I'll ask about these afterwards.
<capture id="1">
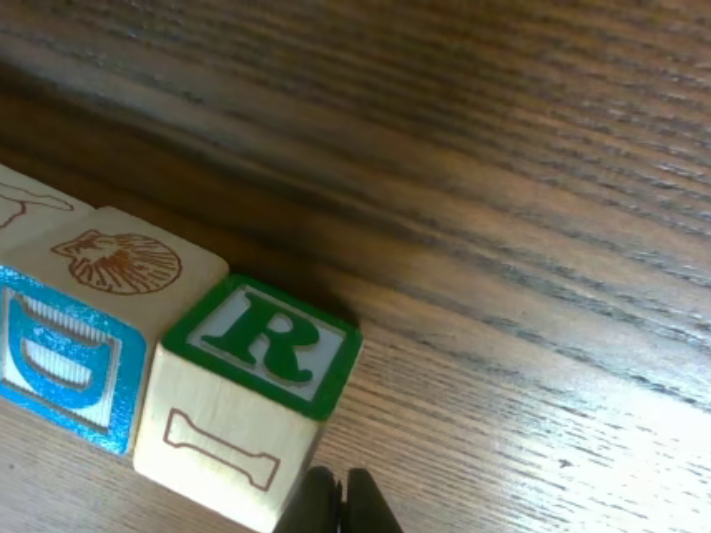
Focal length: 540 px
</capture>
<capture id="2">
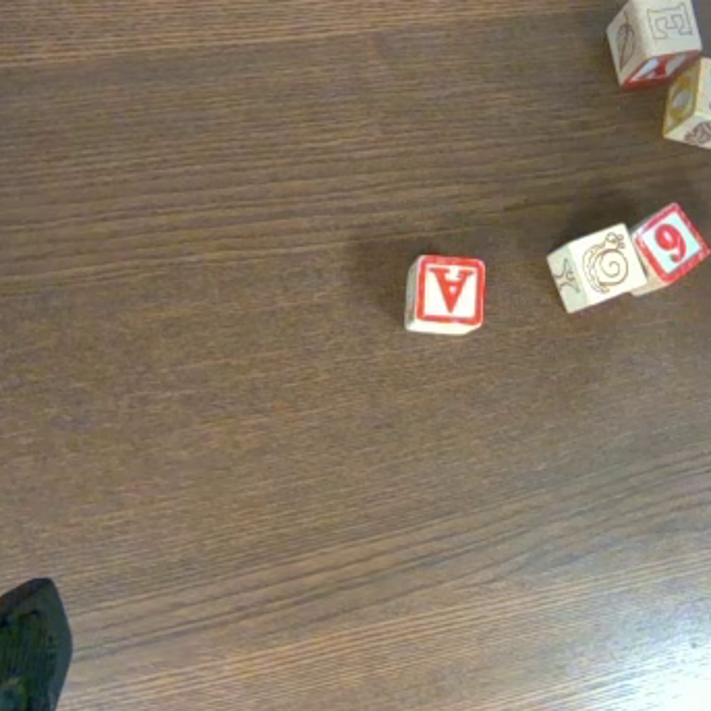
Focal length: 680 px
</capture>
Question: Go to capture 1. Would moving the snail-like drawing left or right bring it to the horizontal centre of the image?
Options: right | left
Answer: right

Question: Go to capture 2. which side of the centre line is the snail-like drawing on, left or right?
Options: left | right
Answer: right

